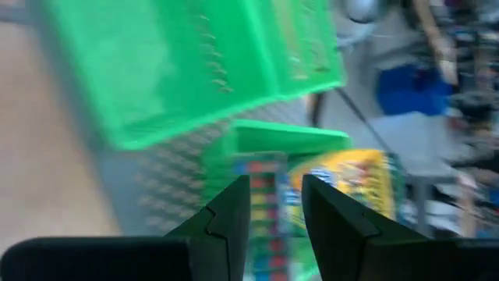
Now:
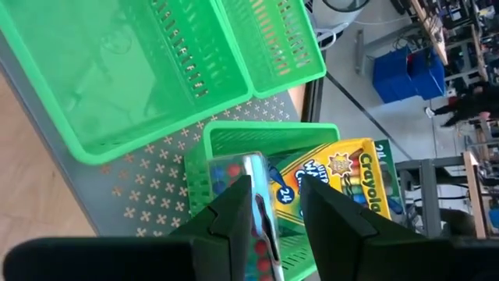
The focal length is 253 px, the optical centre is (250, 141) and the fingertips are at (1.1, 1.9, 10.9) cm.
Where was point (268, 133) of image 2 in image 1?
[285, 135]
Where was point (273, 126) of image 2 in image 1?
[291, 129]
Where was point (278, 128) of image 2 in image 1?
[296, 131]
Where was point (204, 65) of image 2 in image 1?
[231, 65]
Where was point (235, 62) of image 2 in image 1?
[260, 64]
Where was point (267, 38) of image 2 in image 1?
[286, 43]
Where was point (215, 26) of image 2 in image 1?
[246, 28]
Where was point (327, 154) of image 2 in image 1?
[337, 161]
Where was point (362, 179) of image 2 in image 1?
[370, 189]
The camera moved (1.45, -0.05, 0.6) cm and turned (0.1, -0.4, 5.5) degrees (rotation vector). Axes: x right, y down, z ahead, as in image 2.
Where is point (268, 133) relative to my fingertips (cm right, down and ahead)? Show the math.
Match in image 1: (285, 135)
Lens distortion: small
Corrected for the turn = (285, 135) rotated by (-0.1, 0.4, -5.5) degrees = (286, 132)
Shift in x = 286 - 268 = 18 px
Pixels from centre = 286 - 250 = 36 px
Depth = (focal length * move right - pixels from centre * move ahead) / shift = (253 * 1.45 - 36 * 0.6) / 18 = (366.85 - 21.6) / 18 = 345.25 / 18 = 19.2 cm
Right of the camera = (x - centre x) * depth / focal length = (268 - 250) * 19.2 / 253 = 1.4 cm
Down from the camera = (y - centre y) * depth / focal length = (133 - 141) * 19.2 / 253 = -0.6 cm
From the fingertips = (right, down, depth) - fingertips = (1.4, -0.6, 19.2) - (1.1, 1.9, 10.9) = (0.3, -2.5, 8.3) cm
Is that point where the fingertips would close? no
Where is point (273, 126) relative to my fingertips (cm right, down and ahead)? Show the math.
Match in image 1: (291, 129)
Lens distortion: small
Corrected for the turn = (291, 129) rotated by (-0.1, 0.4, -5.5) degrees = (291, 125)
Shift in x = 291 - 273 = 18 px
Pixels from centre = 291 - 250 = 41 px
Depth = (focal length * move right - pixels from centre * move ahead) / shift = (253 * 1.45 - 41 * 0.6) / 18 = (366.85 - 24.6) / 18 = 342.25 / 18 = 19.0 cm
Right of the camera = (x - centre x) * depth / focal length = (273 - 250) * 19.0 / 253 = 1.7 cm
Down from the camera = (y - centre y) * depth / focal length = (126 - 141) * 19.0 / 253 = -1.1 cm
From the fingertips = (right, down, depth) - fingertips = (1.7, -1.1, 19.0) - (1.1, 1.9, 10.9) = (0.6, -3.0, 8.1) cm
Is that point where the fingertips would close? no
